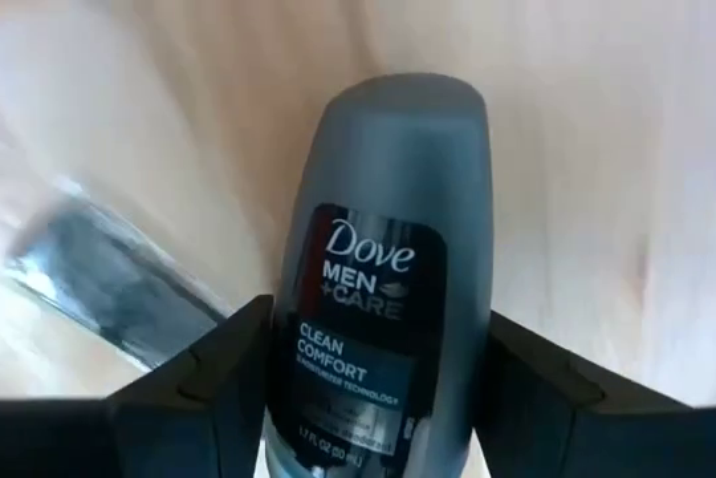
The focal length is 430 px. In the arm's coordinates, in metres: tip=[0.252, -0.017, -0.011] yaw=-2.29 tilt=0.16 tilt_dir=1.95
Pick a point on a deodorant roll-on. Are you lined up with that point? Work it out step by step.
Deodorant roll-on: pixel (381, 311)
Spot straight below the gripper: (365, 313)
Offset right in the picture ≈ 0.001 m
Offset up in the picture ≈ 0.023 m
Picture right, in the arm's axes = (cos(yaw), sin(yaw)) = (cos(-2.29), sin(-2.29)) = (-0.659, -0.752)
Picture up, in the arm's axes = (-sin(yaw), cos(yaw)) = (0.752, -0.659)
Move = offset right × picture right + offset up × picture up = 0.001 × (-0.659, -0.752) + 0.023 × (0.752, -0.659) = (0.017, -0.016) m
Target = tip + move = (0.252, -0.017) + (0.017, -0.016) = (0.269, -0.033) m
Length of the move = √(0.017² + (-0.016)²) = 0.023 m
Lined up (within 0.02 m)? 0.023 ≥ 0.02, so no
